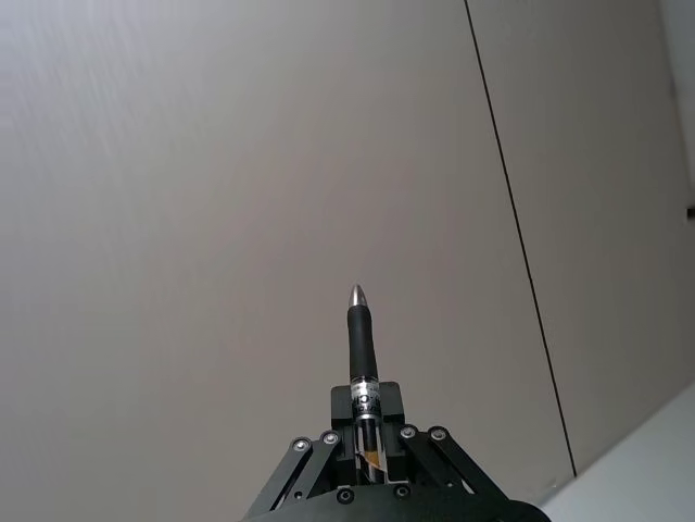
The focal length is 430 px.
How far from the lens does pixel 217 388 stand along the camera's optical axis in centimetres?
33.7

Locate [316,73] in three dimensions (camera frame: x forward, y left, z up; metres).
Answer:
(0.396, 0.030, 0.168)

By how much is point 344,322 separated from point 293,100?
20.5 centimetres

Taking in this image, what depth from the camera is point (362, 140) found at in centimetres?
41.3

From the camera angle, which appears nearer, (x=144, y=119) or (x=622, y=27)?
(x=144, y=119)

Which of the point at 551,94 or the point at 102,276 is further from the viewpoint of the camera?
the point at 551,94

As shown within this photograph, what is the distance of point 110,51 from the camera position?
32.0cm

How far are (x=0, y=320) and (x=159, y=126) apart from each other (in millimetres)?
173

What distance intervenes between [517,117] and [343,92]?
0.234 meters

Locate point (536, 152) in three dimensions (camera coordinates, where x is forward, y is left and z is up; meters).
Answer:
(0.525, -0.231, 0.125)

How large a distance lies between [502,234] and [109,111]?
0.403 meters

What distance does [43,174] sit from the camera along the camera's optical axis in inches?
11.62

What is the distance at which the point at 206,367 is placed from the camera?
0.334 metres

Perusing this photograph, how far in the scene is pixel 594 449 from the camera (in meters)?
0.540

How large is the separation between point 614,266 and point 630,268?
0.124 ft

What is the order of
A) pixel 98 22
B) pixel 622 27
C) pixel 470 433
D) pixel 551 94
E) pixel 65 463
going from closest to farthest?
1. pixel 65 463
2. pixel 98 22
3. pixel 470 433
4. pixel 551 94
5. pixel 622 27

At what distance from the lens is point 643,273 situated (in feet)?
2.010

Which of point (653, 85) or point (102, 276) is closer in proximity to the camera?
point (102, 276)

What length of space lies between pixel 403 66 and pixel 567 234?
0.296m

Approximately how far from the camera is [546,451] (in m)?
0.501

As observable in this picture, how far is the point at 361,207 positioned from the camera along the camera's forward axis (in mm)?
408

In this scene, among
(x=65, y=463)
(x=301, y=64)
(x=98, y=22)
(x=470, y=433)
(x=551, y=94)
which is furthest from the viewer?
(x=551, y=94)

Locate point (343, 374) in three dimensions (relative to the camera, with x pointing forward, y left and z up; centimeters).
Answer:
(38.7, 0.5, -10.8)
